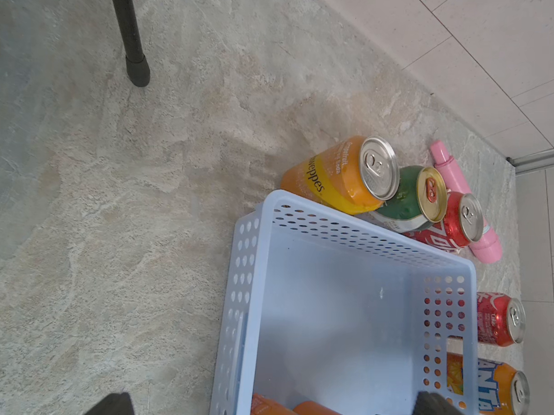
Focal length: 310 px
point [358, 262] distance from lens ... 390 millimetres
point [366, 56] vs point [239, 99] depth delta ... 140 millimetres
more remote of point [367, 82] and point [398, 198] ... Point [367, 82]
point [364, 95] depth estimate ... 457 millimetres
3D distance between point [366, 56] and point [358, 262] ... 291 millimetres
